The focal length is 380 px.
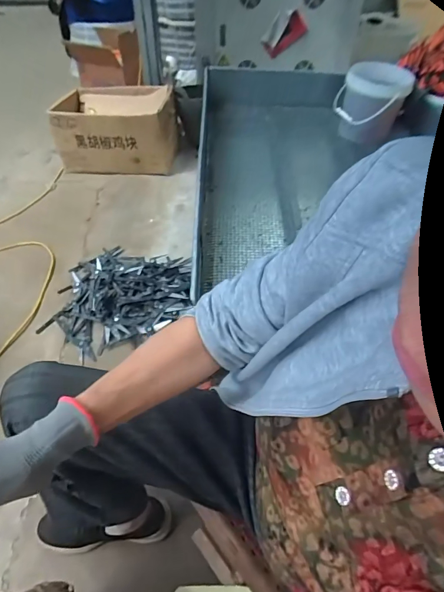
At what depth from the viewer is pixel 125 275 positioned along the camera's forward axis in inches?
46.63

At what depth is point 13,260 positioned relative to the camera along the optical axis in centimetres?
132.3

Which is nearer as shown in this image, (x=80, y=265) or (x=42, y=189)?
(x=80, y=265)

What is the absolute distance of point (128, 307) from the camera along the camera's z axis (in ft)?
3.703

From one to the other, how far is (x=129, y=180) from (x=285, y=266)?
1.424m

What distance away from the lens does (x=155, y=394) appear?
38.9 centimetres

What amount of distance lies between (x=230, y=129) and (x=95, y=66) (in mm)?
1117

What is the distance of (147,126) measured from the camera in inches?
56.96

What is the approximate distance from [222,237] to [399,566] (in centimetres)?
93.5

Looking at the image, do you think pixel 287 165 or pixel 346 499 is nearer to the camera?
pixel 346 499

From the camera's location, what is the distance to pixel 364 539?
256mm

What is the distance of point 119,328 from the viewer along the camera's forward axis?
41.95 inches

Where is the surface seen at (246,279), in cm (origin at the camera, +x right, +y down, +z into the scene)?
(2.4, -1.6, 38.1)

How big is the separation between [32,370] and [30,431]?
5.47 inches

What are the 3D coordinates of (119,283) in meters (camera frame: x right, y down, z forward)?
(-0.314, -0.037, 1.163)

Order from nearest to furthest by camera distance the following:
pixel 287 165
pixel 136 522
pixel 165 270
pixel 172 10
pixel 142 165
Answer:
pixel 136 522 → pixel 165 270 → pixel 287 165 → pixel 142 165 → pixel 172 10

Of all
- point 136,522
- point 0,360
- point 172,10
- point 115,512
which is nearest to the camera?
point 115,512

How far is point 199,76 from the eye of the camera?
6.448 feet

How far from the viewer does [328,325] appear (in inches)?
11.27

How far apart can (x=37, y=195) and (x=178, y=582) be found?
1435 millimetres

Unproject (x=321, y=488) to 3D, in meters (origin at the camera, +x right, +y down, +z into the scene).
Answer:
(0.074, 0.144, 0.286)

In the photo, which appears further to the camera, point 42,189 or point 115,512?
point 42,189

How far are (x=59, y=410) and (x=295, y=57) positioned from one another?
6.935 feet
